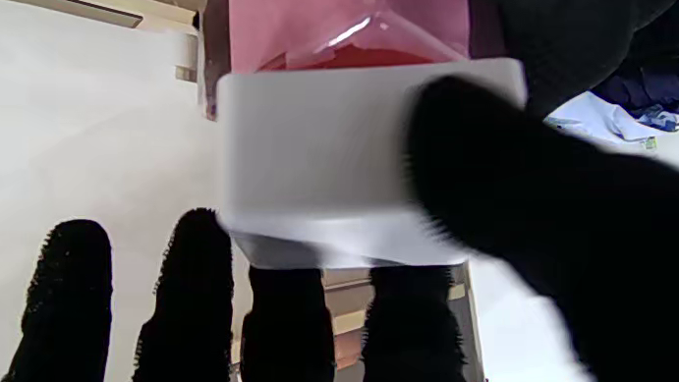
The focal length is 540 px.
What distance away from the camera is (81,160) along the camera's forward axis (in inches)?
23.71

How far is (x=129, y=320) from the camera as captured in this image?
615 millimetres

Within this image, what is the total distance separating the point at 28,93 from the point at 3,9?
97 mm

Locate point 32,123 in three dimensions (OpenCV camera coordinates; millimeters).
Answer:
(-342, -76, 566)

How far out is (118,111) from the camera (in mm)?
647

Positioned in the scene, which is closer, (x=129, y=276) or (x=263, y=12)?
(x=263, y=12)

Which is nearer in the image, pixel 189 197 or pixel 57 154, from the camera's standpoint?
pixel 57 154

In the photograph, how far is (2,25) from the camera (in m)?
0.55

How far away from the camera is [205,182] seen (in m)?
0.73

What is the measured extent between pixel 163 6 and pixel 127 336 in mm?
389

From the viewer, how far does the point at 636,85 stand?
120.5 centimetres

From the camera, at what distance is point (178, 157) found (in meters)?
0.70

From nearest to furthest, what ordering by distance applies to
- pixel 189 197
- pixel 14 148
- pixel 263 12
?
pixel 263 12, pixel 14 148, pixel 189 197

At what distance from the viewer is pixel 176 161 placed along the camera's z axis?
0.70m

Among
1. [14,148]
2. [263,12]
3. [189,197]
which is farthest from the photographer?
[189,197]

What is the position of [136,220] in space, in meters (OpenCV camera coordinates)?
(-0.251, 0.036, 0.642)

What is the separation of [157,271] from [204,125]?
216 millimetres

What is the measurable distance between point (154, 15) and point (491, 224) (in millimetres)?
656

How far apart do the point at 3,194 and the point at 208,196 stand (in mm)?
259

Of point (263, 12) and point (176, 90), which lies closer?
point (263, 12)

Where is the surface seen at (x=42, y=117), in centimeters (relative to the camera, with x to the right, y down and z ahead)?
(-33.6, -8.3, 57.4)

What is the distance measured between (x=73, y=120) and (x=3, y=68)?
0.09m

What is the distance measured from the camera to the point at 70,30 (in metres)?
0.61
